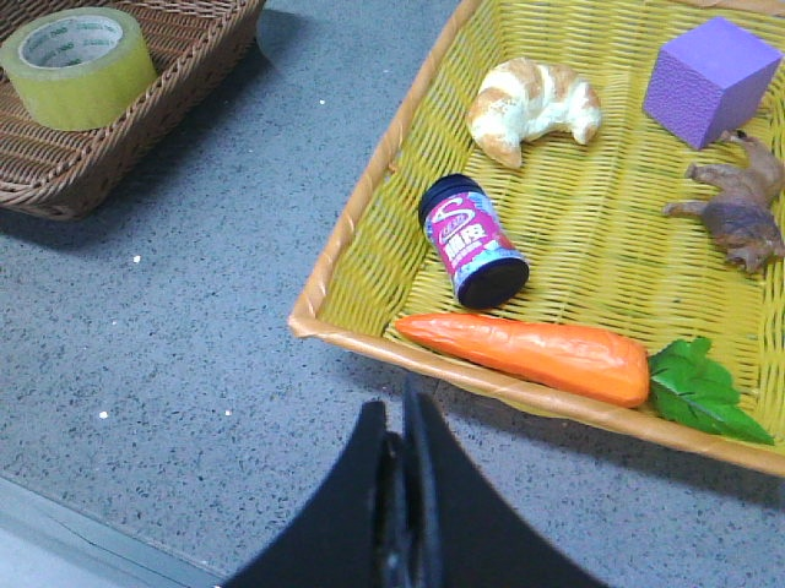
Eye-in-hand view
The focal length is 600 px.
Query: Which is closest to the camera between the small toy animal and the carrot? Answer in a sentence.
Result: The nearer to the camera, of the small toy animal and the carrot, is the carrot.
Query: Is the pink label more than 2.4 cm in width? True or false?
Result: true
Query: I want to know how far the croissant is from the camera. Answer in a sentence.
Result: The z-distance from the camera to the croissant is 45.2 cm.
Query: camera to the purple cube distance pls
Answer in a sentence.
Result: The range from the camera to the purple cube is 41.7 cm.
